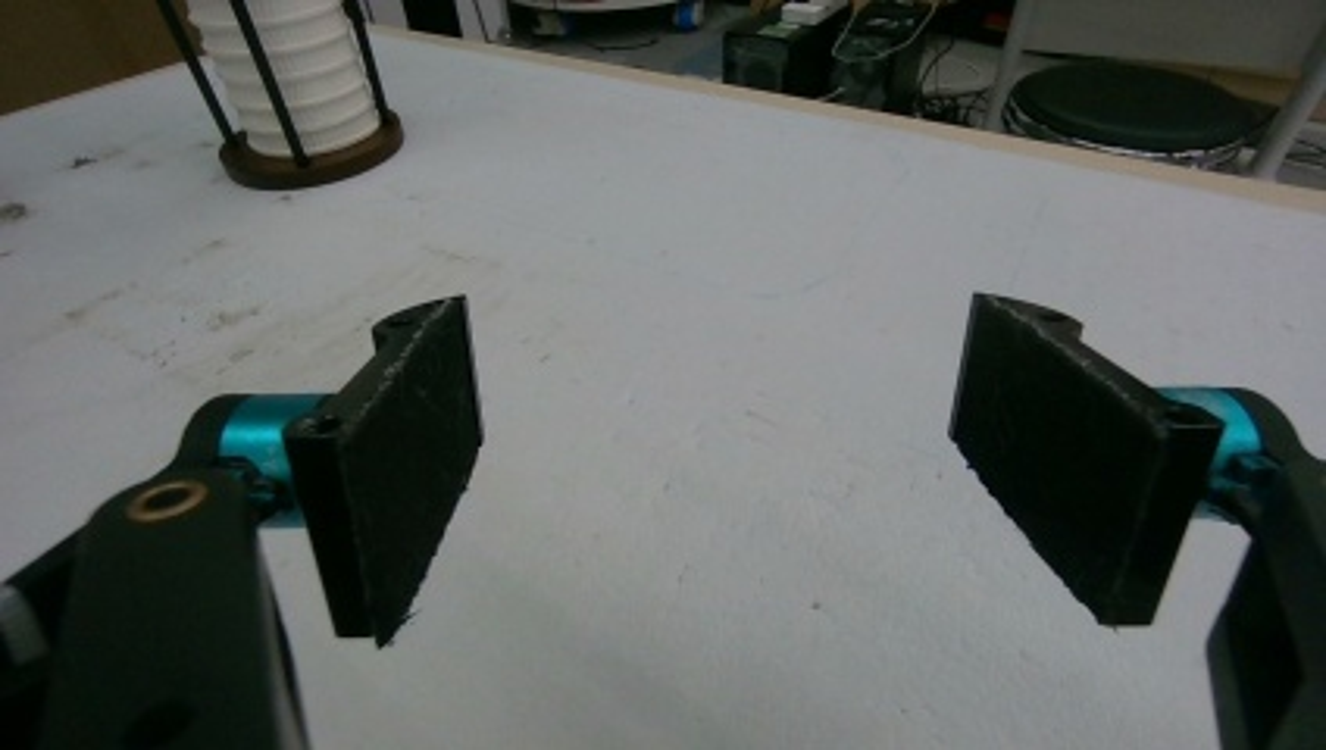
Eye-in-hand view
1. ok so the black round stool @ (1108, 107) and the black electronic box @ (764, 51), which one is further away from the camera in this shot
The black electronic box.
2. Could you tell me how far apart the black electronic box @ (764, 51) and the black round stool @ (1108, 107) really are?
About 77.1 cm.
